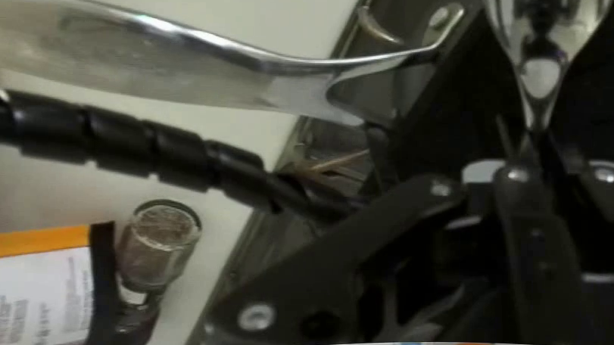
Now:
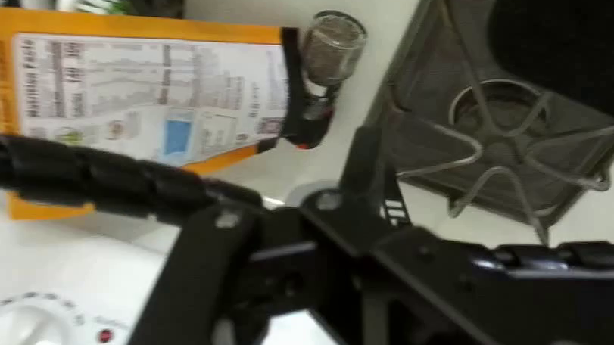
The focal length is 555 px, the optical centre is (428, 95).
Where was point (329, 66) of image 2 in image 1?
[153, 267]
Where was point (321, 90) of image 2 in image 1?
[140, 297]
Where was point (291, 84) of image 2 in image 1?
[97, 296]
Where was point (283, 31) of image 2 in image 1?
[93, 229]
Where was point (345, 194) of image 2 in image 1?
on the gripper
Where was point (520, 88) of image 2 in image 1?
hidden
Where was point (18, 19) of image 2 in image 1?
out of view
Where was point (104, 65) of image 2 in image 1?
out of view
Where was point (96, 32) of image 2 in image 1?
out of view
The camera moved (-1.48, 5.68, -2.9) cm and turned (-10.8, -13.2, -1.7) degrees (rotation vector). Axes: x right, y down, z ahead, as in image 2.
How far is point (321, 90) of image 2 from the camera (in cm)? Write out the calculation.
Same point in image 1: (140, 297)
Lens distortion: small
Without the rotation = (140, 297) rotated by (10.8, 13.2, 1.7) degrees = (293, 167)
Shift in y = 167 - 90 = 77 px
Pixels from centre = 167 - 95 = 72 px
Depth = (focal length × move down - pixels from centre × move ahead) / shift = (555 × 5.68 - 72 × (-2.9)) / 77 = (3152.4 - (-208.8)) / 77 = 3361.2 / 77 = 43.7 cm
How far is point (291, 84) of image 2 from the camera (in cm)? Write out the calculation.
Same point in image 1: (97, 296)
Lens distortion: small
Without the rotation = (97, 296) rotated by (10.8, 13.2, 1.7) degrees = (259, 164)
Shift in y = 164 - 84 = 80 px
Pixels from centre = 164 - 95 = 69 px
Depth = (focal length × move down - pixels from centre × move ahead) / shift = (555 × 5.68 - 69 × (-2.9)) / 80 = (3152.4 - (-200.1)) / 80 = 3352.5 / 80 = 41.9 cm
